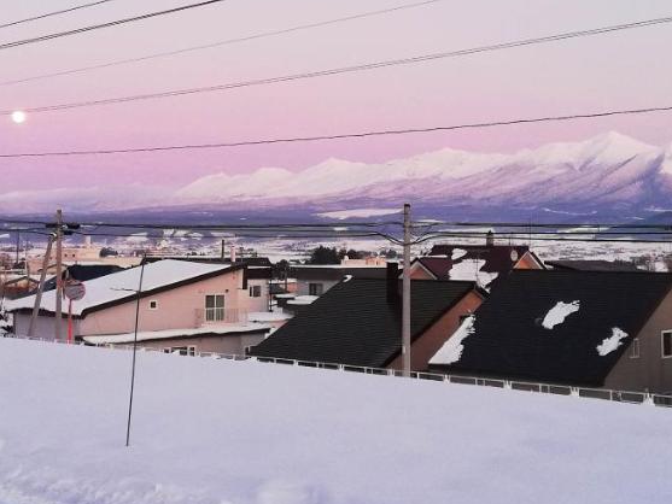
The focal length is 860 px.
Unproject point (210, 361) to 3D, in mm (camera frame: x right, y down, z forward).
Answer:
(-3517, 3004, 24095)

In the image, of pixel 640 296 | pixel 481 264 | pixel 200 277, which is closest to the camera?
pixel 640 296

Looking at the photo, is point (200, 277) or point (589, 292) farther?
point (200, 277)

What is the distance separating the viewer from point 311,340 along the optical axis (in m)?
39.7

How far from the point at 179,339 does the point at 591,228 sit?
3378 centimetres

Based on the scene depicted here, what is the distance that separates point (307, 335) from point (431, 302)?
584 centimetres

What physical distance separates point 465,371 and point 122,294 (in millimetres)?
24180

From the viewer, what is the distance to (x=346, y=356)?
37468 millimetres

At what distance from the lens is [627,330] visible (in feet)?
116

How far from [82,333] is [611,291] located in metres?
29.4

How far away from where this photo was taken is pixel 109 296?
173 feet

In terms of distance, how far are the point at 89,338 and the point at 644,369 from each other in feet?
97.6

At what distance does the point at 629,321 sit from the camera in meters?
36.0

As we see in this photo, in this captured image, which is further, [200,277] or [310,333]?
[200,277]

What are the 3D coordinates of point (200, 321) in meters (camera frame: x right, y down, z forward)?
(-8.73, 4.41, 55.40)

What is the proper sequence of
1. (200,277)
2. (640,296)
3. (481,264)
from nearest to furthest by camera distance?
(640,296)
(200,277)
(481,264)

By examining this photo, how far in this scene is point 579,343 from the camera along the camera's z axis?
3555 cm

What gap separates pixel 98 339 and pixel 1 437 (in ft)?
122

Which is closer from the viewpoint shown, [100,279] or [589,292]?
[589,292]

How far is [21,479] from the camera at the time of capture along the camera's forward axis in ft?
39.2

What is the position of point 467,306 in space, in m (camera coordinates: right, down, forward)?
(6.06, 2.50, 41.87)

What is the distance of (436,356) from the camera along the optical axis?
38109mm

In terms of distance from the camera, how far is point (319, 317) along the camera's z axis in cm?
4131
